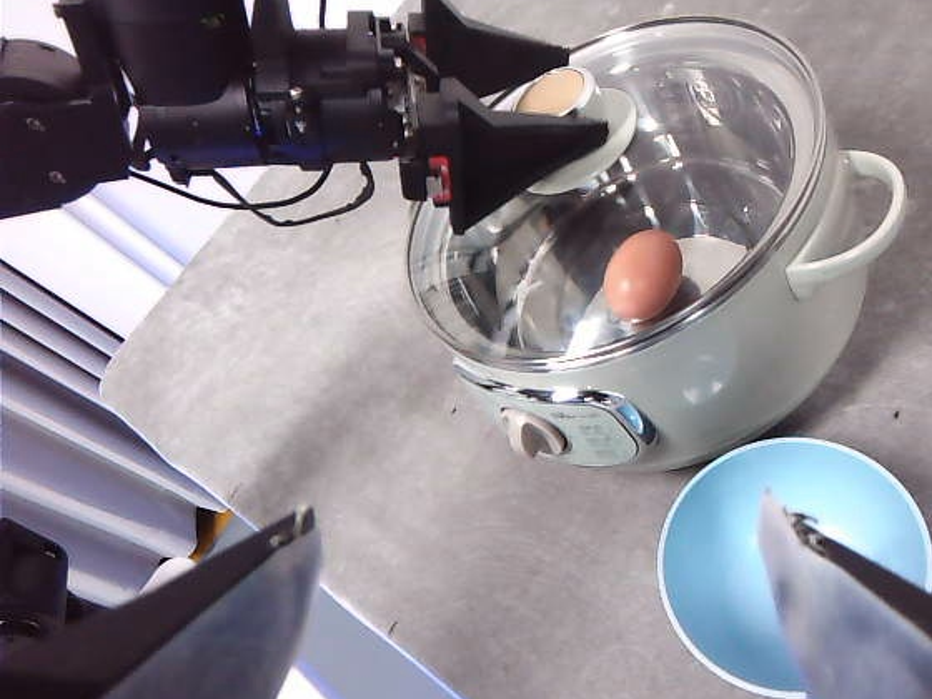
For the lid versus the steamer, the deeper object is the lid.
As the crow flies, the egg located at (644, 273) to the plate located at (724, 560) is 6.3 inches.
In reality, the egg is 1.6 inches wide.
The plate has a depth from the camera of 15.0 inches.
